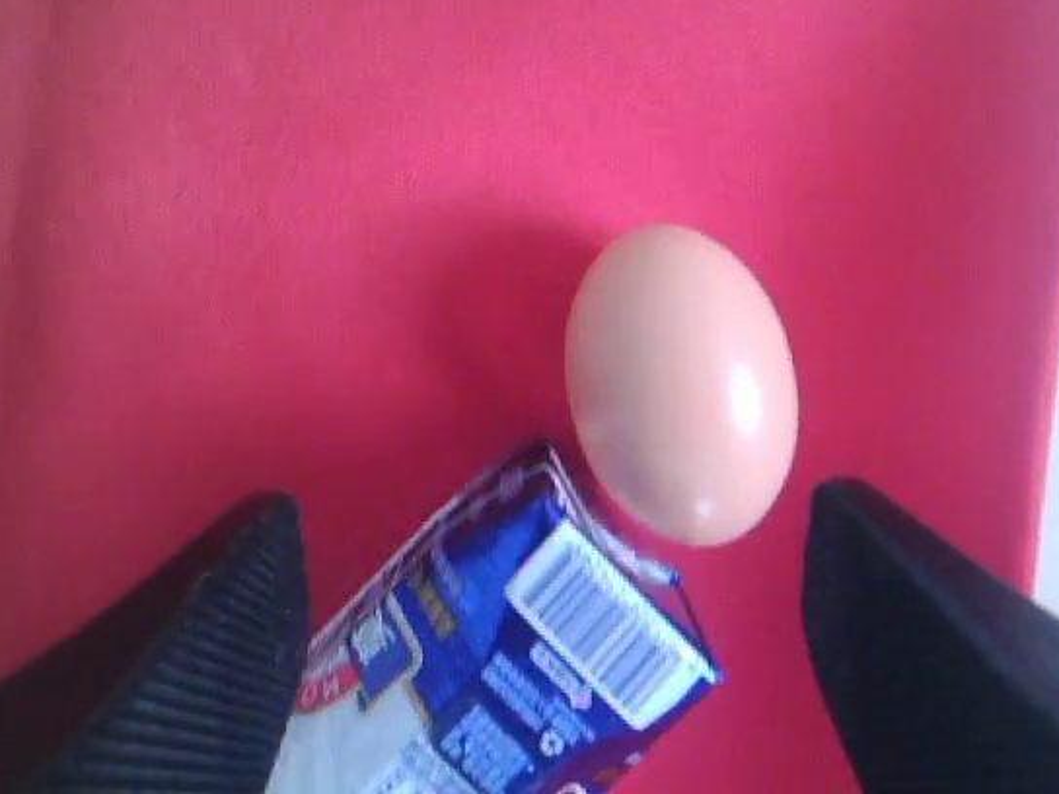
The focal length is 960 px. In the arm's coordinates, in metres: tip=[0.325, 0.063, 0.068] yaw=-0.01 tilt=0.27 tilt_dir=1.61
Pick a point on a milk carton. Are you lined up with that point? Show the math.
Milk carton: pixel (509, 658)
Going straight down, the gripper lands at: (549, 438)
Offset right in the picture ≈ -0.006 m
Offset up in the picture ≈ -0.028 m
Picture right, in the arm's axes = (cos(yaw), sin(yaw)) = (cos(-0.01), sin(-0.01)) = (1.000, -0.010)
Picture up, in the arm's axes = (-sin(yaw), cos(yaw)) = (0.010, 1.000)
Move = offset right × picture right + offset up × picture up = -0.006 × (1.000, -0.010) + (-0.028) × (0.010, 1.000) = (-0.006, -0.028) m
Target = tip + move = (0.325, 0.063) + (-0.006, -0.028) = (0.319, 0.035) m
Distance to move = √((-0.006)² + (-0.028)²) = 0.029 m
Lined up (within 0.02 m)? 0.029 ≥ 0.02, so no
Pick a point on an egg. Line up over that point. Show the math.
Egg: pixel (682, 382)
Going straight down, the gripper lands at: (549, 438)
Offset right in the picture ≈ 0.022 m
Offset up in the picture ≈ 0.015 m
Picture right, in the arm's axes = (cos(yaw), sin(yaw)) = (cos(-0.01), sin(-0.01)) = (1.000, -0.010)
Picture up, in the arm's axes = (-sin(yaw), cos(yaw)) = (0.010, 1.000)
Move = offset right × picture right + offset up × picture up = 0.022 × (1.000, -0.010) + 0.015 × (0.010, 1.000) = (0.022, 0.015) m
Target = tip + move = (0.325, 0.063) + (0.022, 0.015) = (0.347, 0.078) m
Distance to move = √(0.022² + 0.015²) = 0.027 m
Lined up to begin with (within 0.02 m)? 0.027 ≥ 0.02, so no
